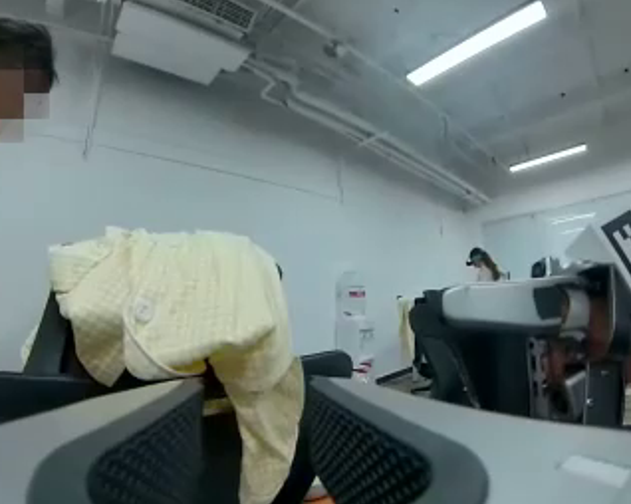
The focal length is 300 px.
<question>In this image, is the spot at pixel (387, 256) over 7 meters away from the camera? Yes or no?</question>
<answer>no</answer>
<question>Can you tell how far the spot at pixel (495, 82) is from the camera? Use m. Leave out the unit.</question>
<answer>3.49</answer>
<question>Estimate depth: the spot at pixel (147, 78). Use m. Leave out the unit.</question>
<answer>2.07</answer>
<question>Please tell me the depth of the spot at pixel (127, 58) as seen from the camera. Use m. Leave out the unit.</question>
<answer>1.79</answer>
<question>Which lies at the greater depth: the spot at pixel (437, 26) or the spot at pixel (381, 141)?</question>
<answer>spot at pixel (381, 141)</answer>
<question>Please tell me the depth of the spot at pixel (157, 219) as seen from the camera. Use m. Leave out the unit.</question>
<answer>2.08</answer>
